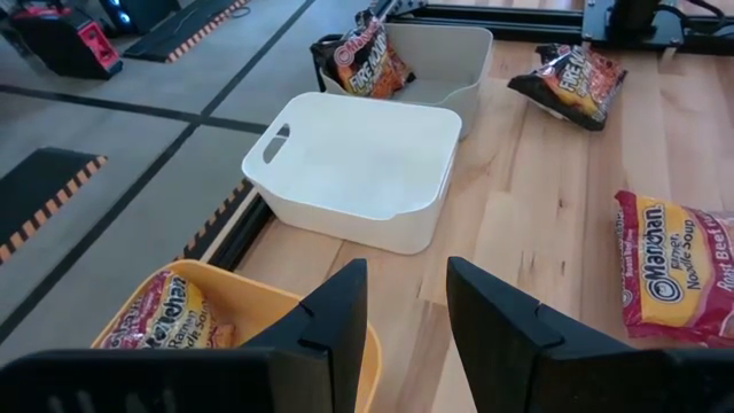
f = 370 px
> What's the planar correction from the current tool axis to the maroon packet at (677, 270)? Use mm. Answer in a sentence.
Aligning the claw with the maroon packet at (677, 270) in the gripper's frame takes 237 mm right and 91 mm down.
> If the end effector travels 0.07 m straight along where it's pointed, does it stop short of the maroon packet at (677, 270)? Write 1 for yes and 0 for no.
1
